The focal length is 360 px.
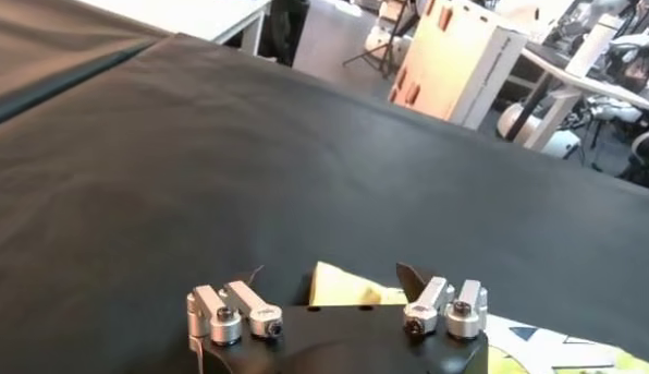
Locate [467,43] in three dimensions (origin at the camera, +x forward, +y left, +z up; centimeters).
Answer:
(116.7, -46.6, 46.7)

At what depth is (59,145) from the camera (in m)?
0.266

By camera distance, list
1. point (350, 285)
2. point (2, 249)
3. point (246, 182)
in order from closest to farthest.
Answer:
1. point (2, 249)
2. point (350, 285)
3. point (246, 182)

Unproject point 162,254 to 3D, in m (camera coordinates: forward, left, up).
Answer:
(0.221, 0.101, -0.042)

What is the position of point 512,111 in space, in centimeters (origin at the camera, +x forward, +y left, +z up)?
(285.1, -149.1, 59.6)

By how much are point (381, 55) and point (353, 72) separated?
2.236ft

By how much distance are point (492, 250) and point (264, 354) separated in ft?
0.852

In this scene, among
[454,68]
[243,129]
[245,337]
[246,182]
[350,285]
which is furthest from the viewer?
[454,68]

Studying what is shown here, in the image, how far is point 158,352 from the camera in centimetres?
17.6

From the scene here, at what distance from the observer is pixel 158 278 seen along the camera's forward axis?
207 mm

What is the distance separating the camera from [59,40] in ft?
1.292

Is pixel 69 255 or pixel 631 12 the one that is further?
pixel 631 12

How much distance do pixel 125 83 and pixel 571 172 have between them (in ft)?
1.979

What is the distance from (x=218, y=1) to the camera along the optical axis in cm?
71.6

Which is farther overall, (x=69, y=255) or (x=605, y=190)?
(x=605, y=190)

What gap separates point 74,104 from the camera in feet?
1.018

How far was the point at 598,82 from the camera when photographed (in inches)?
51.25

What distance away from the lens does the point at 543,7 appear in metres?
2.090

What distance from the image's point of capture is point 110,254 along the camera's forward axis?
0.687 ft

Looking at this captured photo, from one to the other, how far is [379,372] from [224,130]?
0.917ft

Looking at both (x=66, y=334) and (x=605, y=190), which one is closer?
(x=66, y=334)

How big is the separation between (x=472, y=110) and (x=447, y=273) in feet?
3.344

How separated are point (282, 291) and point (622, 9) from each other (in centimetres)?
307.3
